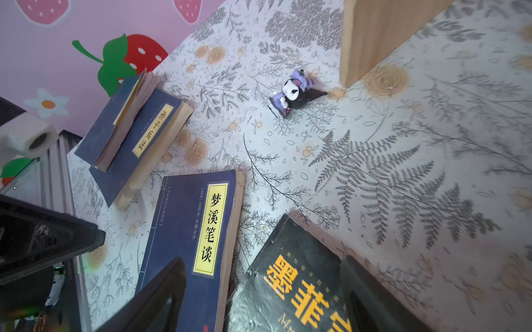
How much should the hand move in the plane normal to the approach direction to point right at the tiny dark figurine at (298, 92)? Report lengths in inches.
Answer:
It's 1.7 in right and 2.3 in up in the gripper's frame.
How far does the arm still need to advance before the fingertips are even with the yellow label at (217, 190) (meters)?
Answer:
Still 0.127 m.
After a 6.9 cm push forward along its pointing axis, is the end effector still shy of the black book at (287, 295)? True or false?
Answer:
False
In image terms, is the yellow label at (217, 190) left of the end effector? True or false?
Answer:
True
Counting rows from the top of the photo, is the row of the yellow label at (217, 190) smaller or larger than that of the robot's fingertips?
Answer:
The row number is smaller for the yellow label at (217, 190).
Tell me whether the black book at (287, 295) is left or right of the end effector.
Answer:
Confirmed: right.
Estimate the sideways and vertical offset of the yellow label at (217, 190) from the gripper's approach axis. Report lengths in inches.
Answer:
The alignment correction needed for the yellow label at (217, 190) in the gripper frame is 2.1 in left and 1.7 in down.
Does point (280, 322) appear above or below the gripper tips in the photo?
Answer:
In the photo, point (280, 322) is below the gripper tips.
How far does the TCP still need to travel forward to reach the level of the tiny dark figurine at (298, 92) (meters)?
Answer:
Estimated 0.168 m.
